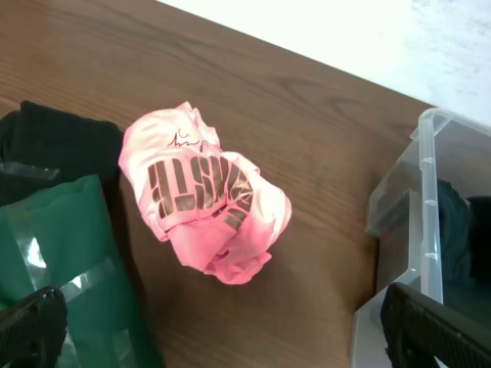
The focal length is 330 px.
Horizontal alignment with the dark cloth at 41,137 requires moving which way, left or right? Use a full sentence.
The lateral correction needed for the dark cloth at 41,137 is to the left.
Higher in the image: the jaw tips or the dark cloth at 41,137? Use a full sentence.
The dark cloth at 41,137 is higher in the image.
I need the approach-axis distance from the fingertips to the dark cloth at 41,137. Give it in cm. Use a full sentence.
In the gripper's forward direction, the gap from the tips to the dark cloth at 41,137 measures 24.8 centimeters.
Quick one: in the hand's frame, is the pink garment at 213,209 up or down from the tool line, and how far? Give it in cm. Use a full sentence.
In gripper coordinates, the vertical correction needed to align with the pink garment at 213,209 is 9.0 centimeters down.
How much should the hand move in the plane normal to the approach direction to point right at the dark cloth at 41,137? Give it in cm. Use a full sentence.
In the gripper's own frame, pointing the fingers straight at the dark cloth at 41,137 calls for a shift of 17.7 centimeters left and 3.2 centimeters down.
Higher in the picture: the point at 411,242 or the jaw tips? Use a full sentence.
In the picture, the point at 411,242 appears higher than the jaw tips.
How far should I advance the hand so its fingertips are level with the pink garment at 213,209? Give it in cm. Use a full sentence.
The forward distance from the fingertips along the approach axis to the pink garment at 213,209 is 20.7 centimeters.
